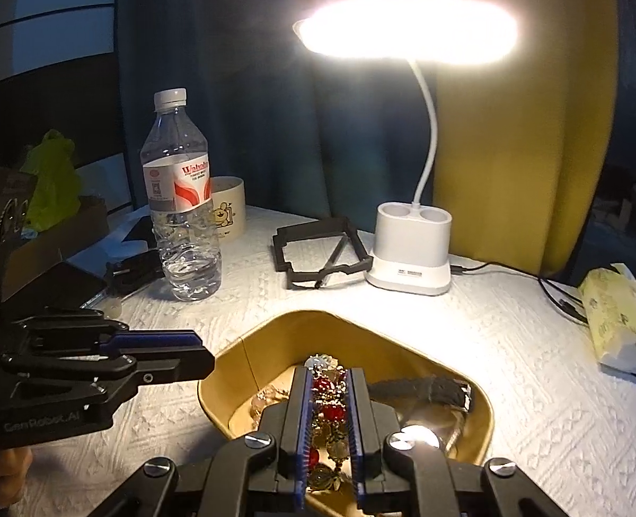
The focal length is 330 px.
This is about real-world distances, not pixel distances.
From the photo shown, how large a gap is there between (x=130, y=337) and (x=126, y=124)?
64.3 cm

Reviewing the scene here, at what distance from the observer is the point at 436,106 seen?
37.0 cm

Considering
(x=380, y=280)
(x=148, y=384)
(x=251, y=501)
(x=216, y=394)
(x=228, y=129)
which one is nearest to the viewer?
(x=251, y=501)

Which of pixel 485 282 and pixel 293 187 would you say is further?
pixel 293 187

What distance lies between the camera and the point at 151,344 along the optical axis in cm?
15.4

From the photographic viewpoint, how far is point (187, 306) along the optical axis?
0.33 meters

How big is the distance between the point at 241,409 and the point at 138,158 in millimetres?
633

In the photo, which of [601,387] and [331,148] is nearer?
[601,387]

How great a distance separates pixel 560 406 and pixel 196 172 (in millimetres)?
389

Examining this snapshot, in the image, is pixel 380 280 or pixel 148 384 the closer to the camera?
pixel 148 384

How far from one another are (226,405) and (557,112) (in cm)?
41.8

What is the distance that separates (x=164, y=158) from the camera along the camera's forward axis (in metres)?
0.27

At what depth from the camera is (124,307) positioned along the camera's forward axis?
32.9 centimetres

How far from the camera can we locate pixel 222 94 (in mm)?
506

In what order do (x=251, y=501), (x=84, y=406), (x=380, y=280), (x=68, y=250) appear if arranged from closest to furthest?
(x=251, y=501) → (x=84, y=406) → (x=380, y=280) → (x=68, y=250)

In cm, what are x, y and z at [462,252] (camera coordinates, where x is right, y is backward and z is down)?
(20.0, -42.2, -1.2)

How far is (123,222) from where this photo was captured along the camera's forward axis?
55.9cm

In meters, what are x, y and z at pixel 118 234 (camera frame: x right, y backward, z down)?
(-0.357, -0.505, -0.053)

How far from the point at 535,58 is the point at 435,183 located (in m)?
0.22

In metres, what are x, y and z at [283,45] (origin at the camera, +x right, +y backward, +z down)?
(-0.052, -0.407, -0.318)

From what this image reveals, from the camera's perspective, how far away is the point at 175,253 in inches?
12.30

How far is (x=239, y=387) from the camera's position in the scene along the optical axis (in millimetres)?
211

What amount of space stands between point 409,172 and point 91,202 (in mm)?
537
